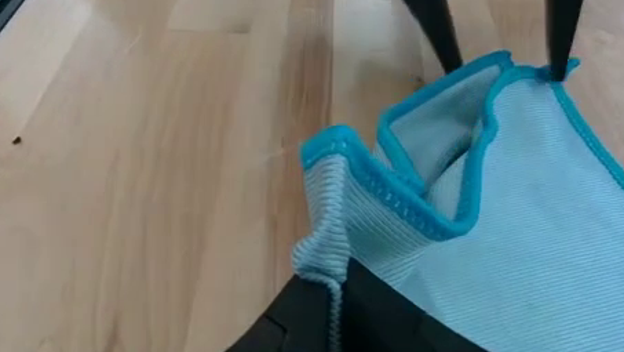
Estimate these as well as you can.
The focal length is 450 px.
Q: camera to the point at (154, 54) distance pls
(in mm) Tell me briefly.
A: Roughly 231 millimetres from the viewpoint.
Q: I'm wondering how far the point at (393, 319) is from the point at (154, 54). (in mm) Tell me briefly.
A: About 205 millimetres, straight-line.
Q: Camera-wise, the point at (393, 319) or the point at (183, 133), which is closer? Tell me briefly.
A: The point at (393, 319) is closer.
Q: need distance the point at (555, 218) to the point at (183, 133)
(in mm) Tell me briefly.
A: My estimate is 157 millimetres.
